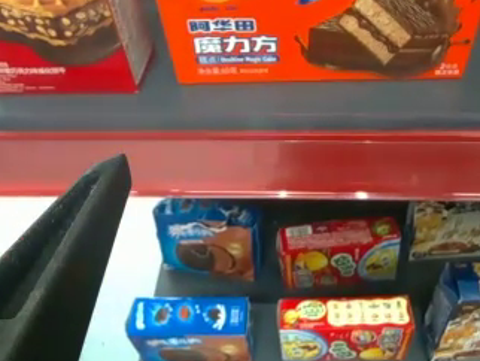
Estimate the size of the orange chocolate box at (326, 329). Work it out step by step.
Physical size ≈ 14.7 cm
Edge pixels: (279, 331), (413, 327)
Size in pixels = √((413 - 279)² + (331 - 327)²) = 134 px
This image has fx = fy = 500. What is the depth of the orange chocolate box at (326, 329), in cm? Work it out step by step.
Depth = focal length × physical size / size in pixels = 500 × 14.7 / 134 = 54.9 cm
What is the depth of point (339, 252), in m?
0.59
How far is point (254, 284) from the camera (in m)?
0.64
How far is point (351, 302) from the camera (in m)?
0.55
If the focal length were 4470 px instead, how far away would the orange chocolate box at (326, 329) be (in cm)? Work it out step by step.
Depth = focal length × physical size / size in pixels = 4470 × 14.7 / 134 = 490.4 cm
